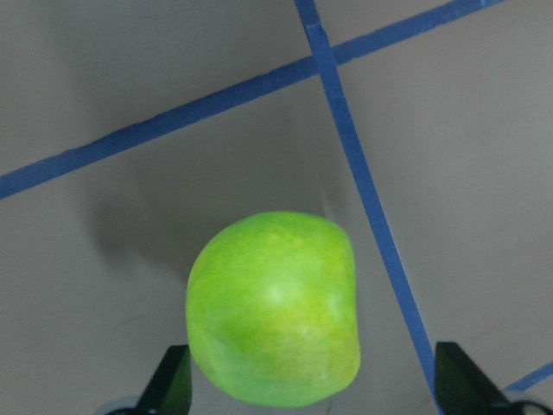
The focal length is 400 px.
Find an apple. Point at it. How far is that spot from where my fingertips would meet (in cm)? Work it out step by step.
Where the fingertips would meet: at (309, 352), depth ≈ 16.0 cm
Apple: at (271, 311), depth ≈ 14.6 cm
Ahead = object depth − fingertip depth = 14.6 − 16.0 = -1.4 cm
Right of the fingertips ≈ -1.5 cm
Down from the fingertips ≈ -2.0 cm
Distance = √(ahead² + right² + down²) = √((-1.4)² + (-1.5)² + (-2.0)²) = 2.9 cm
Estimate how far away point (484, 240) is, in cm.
24.2
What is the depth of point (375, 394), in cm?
24.2
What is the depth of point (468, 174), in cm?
23.3
